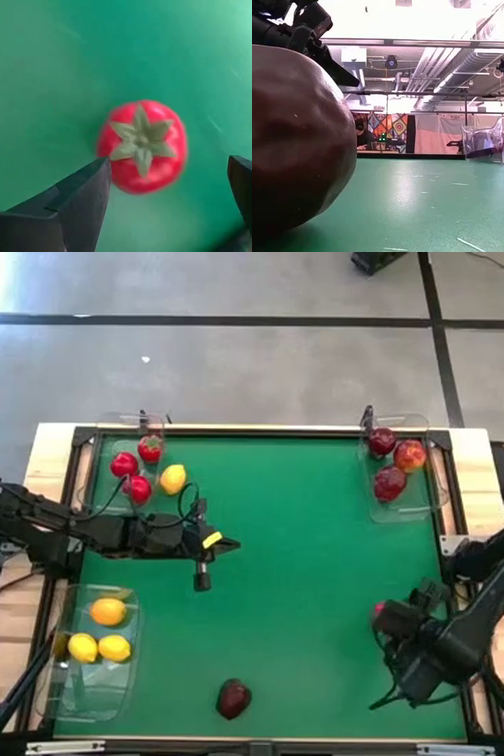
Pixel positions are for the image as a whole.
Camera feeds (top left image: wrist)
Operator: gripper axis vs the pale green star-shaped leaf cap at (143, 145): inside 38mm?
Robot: yes
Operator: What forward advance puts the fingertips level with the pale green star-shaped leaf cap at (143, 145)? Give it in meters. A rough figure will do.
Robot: Approximately 0.03m.
